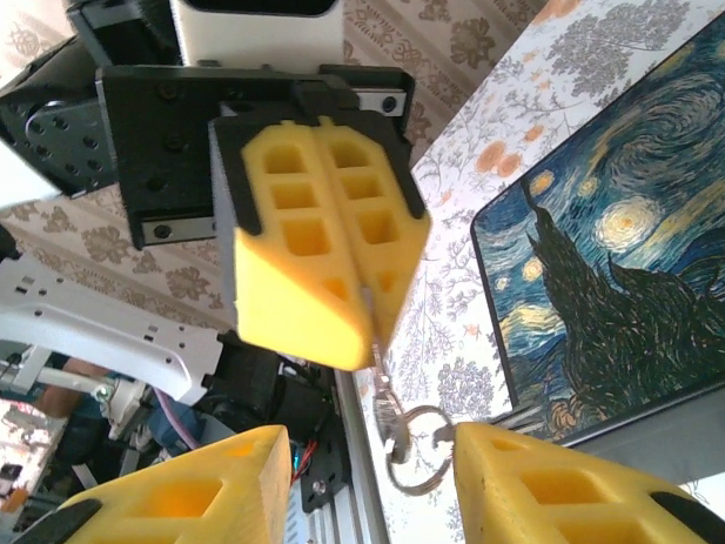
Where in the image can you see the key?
[383,400]

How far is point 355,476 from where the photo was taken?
16.96 inches

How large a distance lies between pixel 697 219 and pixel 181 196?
207 millimetres

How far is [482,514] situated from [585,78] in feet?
1.537

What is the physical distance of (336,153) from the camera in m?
0.127

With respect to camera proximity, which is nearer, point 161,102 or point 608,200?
point 161,102

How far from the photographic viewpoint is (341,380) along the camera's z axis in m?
0.532

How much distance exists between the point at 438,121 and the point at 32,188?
0.573m

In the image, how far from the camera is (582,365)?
8.07 inches

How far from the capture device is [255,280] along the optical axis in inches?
4.13

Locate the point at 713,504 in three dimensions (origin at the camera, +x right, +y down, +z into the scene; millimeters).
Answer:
(165, 109, 213)

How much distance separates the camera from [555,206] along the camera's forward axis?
265 mm

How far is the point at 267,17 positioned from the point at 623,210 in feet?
0.621

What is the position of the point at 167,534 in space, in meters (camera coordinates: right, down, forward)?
(-0.025, 0.034, 0.059)

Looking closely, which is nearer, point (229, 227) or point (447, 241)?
point (229, 227)

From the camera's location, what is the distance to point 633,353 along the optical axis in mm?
189

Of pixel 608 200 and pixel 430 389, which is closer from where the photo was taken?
pixel 608 200

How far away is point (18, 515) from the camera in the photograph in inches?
119.16
